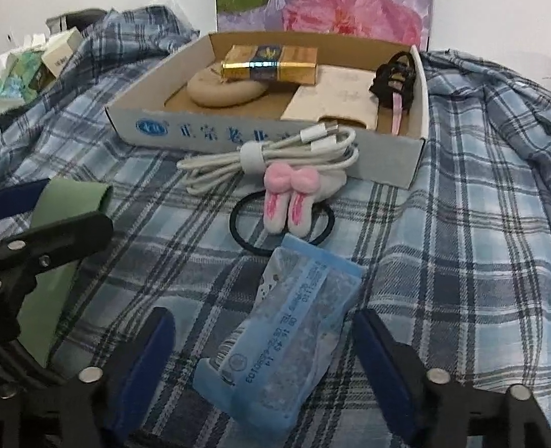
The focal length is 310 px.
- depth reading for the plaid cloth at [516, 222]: 157 millimetres
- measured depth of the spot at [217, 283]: 148 millimetres
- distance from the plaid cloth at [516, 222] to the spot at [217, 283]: 187 millimetres
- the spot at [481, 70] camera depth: 238 millimetres
